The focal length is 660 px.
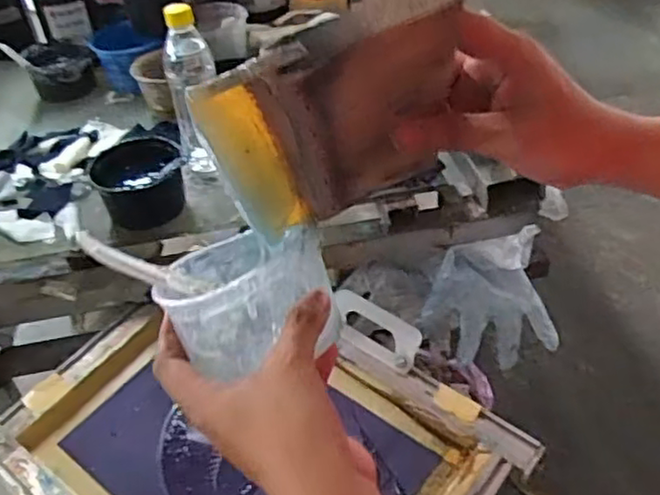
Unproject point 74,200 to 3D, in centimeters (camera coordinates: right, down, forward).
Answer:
(-32.6, -6.1, 83.2)

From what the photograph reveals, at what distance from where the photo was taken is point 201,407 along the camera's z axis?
34.7 cm

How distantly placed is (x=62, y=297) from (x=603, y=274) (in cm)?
140.4

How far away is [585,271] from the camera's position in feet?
5.72

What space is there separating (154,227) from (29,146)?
0.866 ft

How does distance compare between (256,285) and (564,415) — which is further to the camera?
(564,415)

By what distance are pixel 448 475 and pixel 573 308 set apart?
114.9 cm

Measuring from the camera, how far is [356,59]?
0.916ft

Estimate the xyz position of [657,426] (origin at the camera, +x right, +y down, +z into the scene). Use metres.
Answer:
(0.740, 0.405, 1.539)

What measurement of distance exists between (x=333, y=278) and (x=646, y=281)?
3.897ft

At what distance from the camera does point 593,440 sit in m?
1.52

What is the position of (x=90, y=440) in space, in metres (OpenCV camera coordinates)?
(-0.265, 0.214, 0.722)

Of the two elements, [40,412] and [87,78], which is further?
[87,78]

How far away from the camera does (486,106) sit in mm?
370

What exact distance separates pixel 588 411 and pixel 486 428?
1.00 metres

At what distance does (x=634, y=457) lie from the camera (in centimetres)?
148.4

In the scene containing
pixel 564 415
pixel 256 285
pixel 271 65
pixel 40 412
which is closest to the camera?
pixel 271 65

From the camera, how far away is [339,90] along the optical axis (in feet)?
0.97

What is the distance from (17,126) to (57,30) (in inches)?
6.81

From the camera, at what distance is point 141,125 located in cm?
94.3

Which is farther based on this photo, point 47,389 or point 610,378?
point 610,378

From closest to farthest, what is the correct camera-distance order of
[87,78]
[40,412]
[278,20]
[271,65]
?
[271,65]
[40,412]
[87,78]
[278,20]

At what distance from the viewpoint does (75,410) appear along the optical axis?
74.1 centimetres
